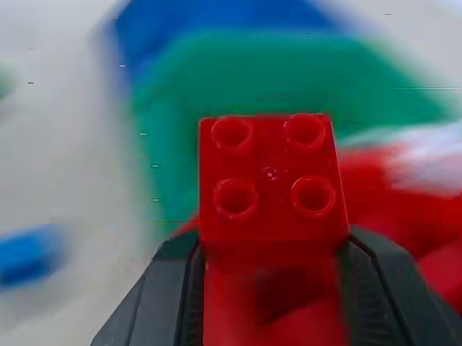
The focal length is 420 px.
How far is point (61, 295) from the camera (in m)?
0.200
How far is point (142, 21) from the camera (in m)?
0.334
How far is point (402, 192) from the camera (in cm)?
19.9
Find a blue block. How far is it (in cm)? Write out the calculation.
Position in the image: (26, 257)
Endpoints: (16, 233), (29, 282)
Apparent span = √((29 - 16)² + (282 - 233)²) = 51 px
Real span ≈ 2.5 cm
Depth = focal length × real span / apparent span = 420 × 2.5 / 51 = 20.6 cm
